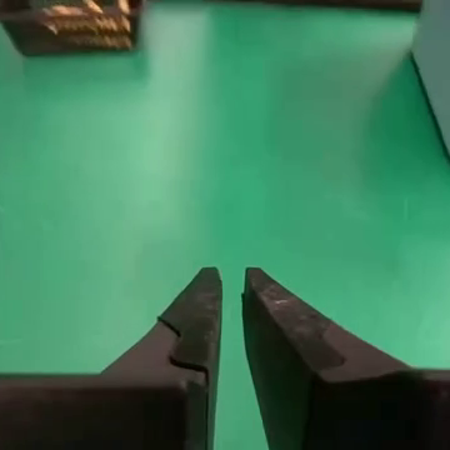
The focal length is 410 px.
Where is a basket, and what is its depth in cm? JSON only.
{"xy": [50, 26], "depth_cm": 42.3}
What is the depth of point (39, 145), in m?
0.376
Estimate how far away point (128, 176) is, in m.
0.359
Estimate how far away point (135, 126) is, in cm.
39.5
